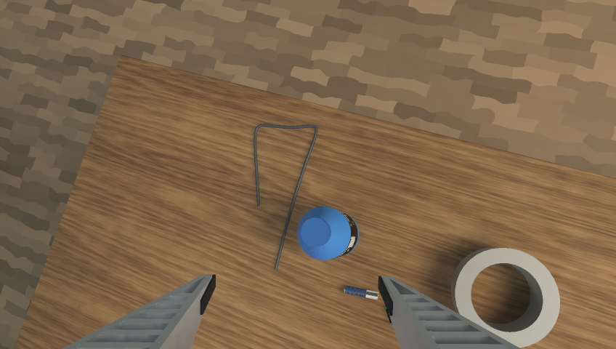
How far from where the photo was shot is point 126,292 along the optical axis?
638mm

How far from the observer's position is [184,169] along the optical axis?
2.124 feet

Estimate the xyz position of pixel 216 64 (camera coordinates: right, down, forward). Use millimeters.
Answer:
(-309, -373, 1432)

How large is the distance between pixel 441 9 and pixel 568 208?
3.095ft

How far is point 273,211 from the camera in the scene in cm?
60.6

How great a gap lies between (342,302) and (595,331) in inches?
11.82

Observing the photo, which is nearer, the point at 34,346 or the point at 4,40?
the point at 34,346

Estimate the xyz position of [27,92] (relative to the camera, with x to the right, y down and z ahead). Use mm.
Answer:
(-1056, -308, 1592)

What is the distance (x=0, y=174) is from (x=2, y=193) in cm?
7.3

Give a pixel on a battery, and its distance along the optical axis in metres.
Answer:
[361,292], 0.552 metres

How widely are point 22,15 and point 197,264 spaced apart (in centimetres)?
160.0

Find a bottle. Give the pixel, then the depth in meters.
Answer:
(327, 233), 0.433 meters

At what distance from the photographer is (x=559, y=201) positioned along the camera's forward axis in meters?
0.526

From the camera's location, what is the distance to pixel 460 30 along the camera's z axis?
126.6 centimetres

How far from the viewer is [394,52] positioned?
1301 mm

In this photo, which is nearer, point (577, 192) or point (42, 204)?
point (577, 192)

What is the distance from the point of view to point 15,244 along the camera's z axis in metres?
1.502

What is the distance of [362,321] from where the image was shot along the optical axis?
557 mm

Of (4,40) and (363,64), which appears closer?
(363,64)
